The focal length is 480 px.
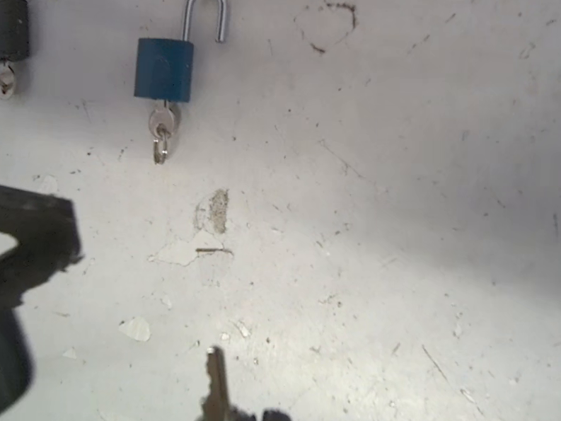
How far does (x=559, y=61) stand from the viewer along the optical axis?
0.155m

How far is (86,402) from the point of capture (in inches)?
9.61

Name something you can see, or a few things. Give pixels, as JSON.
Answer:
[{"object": "key", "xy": [215, 393]}]

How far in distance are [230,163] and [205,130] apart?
0.060 feet

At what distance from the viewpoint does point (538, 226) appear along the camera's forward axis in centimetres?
16.3

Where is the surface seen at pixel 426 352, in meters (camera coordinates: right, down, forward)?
(0.052, 0.047, 0.180)

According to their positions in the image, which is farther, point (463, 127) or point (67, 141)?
point (67, 141)

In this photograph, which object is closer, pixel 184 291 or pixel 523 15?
pixel 523 15

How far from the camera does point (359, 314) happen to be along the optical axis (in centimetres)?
18.8

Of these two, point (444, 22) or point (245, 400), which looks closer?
point (444, 22)

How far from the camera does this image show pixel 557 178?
0.522 ft

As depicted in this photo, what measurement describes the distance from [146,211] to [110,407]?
0.306ft

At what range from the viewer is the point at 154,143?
215 mm

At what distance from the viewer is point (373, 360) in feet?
0.614

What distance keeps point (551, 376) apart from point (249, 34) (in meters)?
0.159

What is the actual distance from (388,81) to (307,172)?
0.148 ft

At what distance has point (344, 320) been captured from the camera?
0.190 meters

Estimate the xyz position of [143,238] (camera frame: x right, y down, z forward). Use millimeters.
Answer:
(-65, 11, 223)
